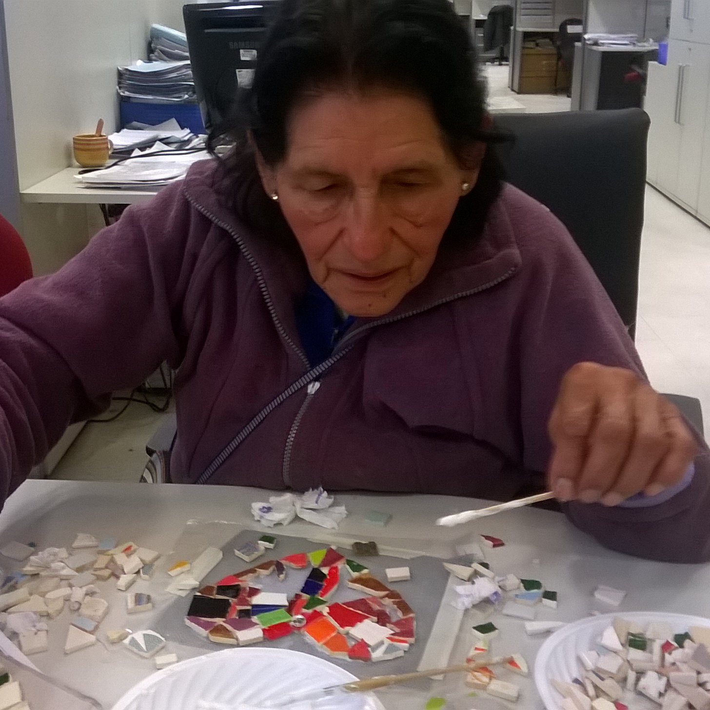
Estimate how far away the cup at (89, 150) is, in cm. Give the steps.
Endpoints: (72, 149), (110, 149)
True size: about 10.5 cm
Size in the image = 110 - 72 = 38 px
Focal length: about 1040 px
Distance = focal length * true size / size in the image = 1040 * 10.5 / 38 = 287.4 cm
